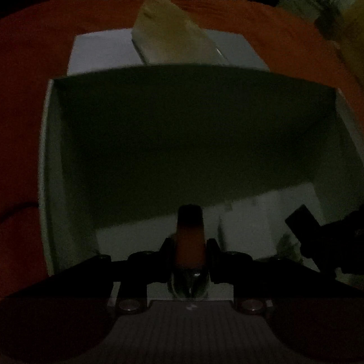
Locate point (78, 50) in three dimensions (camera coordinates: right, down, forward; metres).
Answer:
(-0.176, -0.218, 0.263)

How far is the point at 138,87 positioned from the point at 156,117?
0.146 feet

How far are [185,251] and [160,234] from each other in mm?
106

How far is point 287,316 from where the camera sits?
45 millimetres

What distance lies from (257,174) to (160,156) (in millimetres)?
132

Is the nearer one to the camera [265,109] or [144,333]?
[144,333]

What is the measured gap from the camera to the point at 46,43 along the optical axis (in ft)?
0.972

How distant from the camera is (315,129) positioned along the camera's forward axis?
25.8 centimetres

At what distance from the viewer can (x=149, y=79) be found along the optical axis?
5.69 inches

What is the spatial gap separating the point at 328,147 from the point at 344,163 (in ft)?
0.114

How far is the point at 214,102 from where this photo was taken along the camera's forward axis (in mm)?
188

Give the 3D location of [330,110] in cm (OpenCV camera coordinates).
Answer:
(20.3, -10.2, 22.3)

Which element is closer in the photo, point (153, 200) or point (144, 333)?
point (144, 333)

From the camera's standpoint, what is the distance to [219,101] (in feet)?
0.622

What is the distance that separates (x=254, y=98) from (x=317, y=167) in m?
0.166

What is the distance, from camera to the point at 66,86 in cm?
12.6

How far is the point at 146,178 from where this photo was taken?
0.783ft

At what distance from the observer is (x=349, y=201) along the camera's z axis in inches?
8.70

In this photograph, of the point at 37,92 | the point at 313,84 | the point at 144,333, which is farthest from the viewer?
the point at 37,92

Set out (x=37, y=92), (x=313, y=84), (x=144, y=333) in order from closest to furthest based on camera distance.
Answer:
(x=144, y=333) < (x=313, y=84) < (x=37, y=92)

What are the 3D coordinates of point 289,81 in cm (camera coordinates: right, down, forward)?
(10.8, -10.5, 17.5)

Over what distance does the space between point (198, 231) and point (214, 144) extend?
160 millimetres
